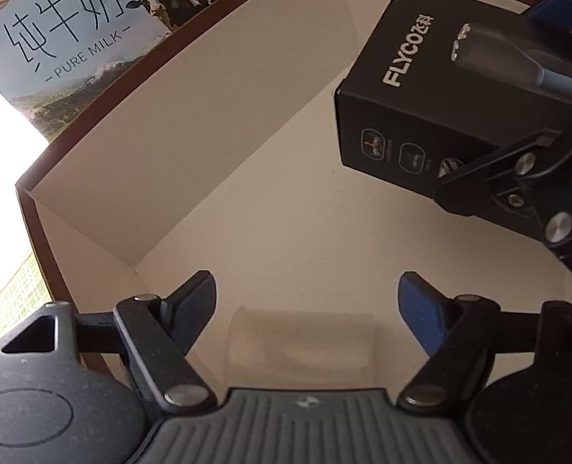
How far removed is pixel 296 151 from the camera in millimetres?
277

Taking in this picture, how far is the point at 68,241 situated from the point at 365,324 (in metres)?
0.16

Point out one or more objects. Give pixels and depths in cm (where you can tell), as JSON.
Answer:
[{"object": "shaver box", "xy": [425, 104], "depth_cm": 11.9}, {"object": "clear plastic cup", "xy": [305, 346]}, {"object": "open cardboard box", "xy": [205, 94], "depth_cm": 22.4}]

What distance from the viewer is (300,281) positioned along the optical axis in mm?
236

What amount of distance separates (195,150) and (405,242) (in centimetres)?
13.9

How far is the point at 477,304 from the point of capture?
96mm

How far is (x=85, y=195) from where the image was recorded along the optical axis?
0.21 meters

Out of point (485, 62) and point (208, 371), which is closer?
point (485, 62)

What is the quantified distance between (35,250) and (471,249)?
0.22 meters

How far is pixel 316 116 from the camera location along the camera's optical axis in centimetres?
28.5

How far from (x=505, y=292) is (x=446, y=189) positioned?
110 mm

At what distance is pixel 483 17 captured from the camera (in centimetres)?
13.2

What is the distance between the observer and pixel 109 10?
0.800 feet

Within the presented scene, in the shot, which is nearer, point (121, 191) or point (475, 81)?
point (475, 81)

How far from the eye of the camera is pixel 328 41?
265mm

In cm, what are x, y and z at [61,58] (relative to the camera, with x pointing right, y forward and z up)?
(-17.5, 25.8, 12.6)

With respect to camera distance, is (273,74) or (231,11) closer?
(231,11)

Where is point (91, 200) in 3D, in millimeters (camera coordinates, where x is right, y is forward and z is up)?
(-110, 212, 15)
